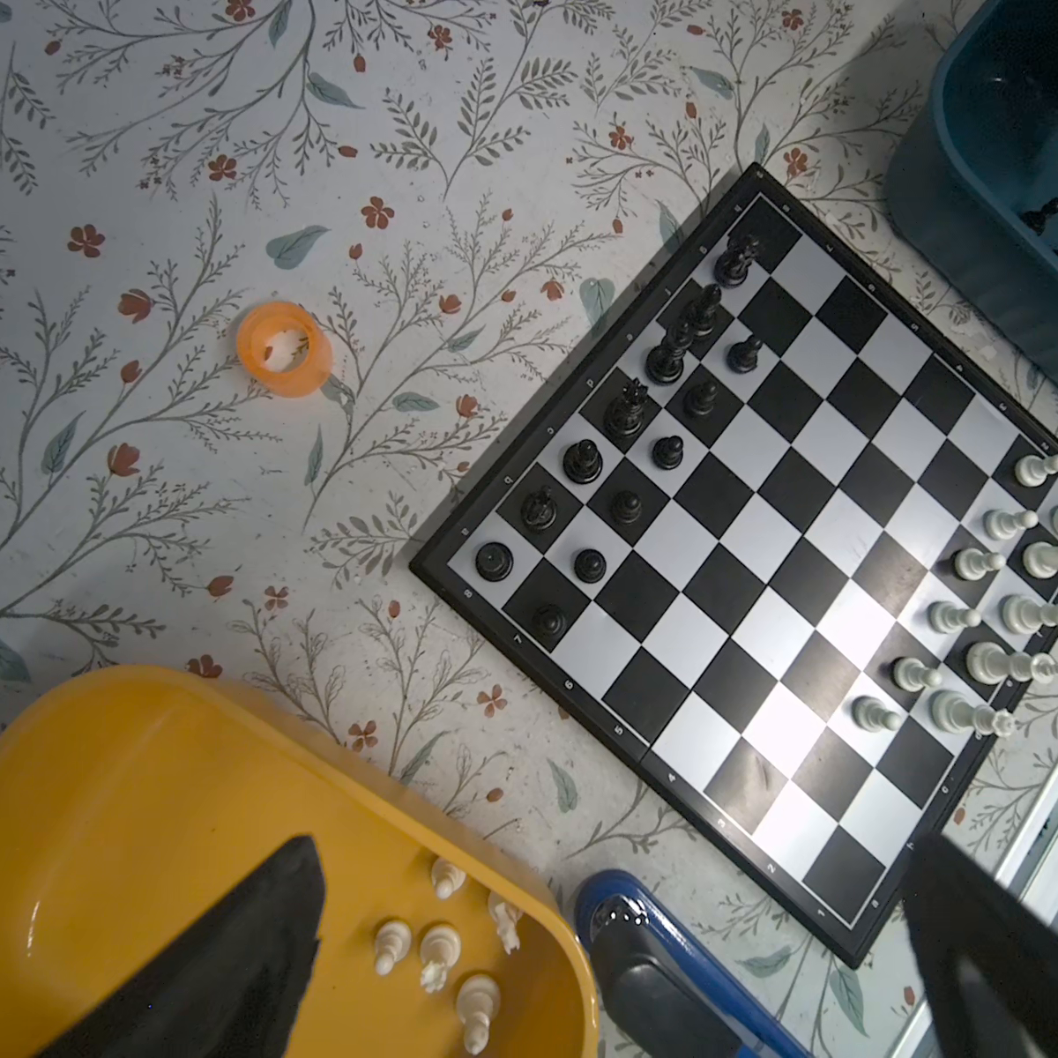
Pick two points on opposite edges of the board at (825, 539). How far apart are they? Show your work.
Actual size: about 28.0 cm
Edge pixels: (625, 761), (980, 369)
Size in pixels = sqrt((980 - 625)^2 + (761 - 369)^2) = 529 px
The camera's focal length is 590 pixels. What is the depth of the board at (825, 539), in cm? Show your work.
Depth = focal length * actual size / size in pixels = 590 * 28.0 / 529 = 31.2 cm
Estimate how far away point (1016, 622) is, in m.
0.313
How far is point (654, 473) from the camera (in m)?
0.304
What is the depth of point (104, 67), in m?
0.310
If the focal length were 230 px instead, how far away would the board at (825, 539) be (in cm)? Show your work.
Depth = focal length * actual size / size in pixels = 230 * 28.0 / 529 = 12.2 cm
